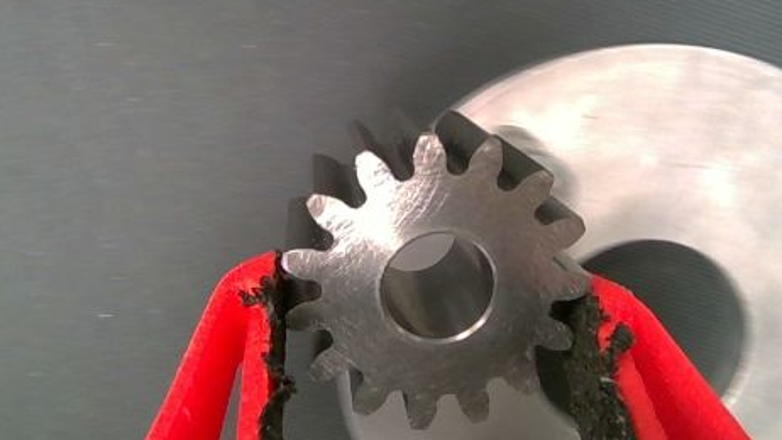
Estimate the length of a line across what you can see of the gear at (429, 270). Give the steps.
Real size: about 3.6 cm
Opposite edges: (296, 287), (565, 253)
Size in the image = sqrt((565 - 296)^2 + (287 - 253)^2) = 271 px
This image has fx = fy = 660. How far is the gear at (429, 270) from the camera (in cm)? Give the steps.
Depth = focal length * real size / size in the image = 660 * 3.6 / 271 = 8.8 cm
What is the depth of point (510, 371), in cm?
8.8
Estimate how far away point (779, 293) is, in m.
0.145
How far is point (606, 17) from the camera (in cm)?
14.3
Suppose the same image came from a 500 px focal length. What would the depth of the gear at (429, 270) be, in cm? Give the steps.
Depth = focal length * real size / size in the image = 500 * 3.6 / 271 = 6.6 cm
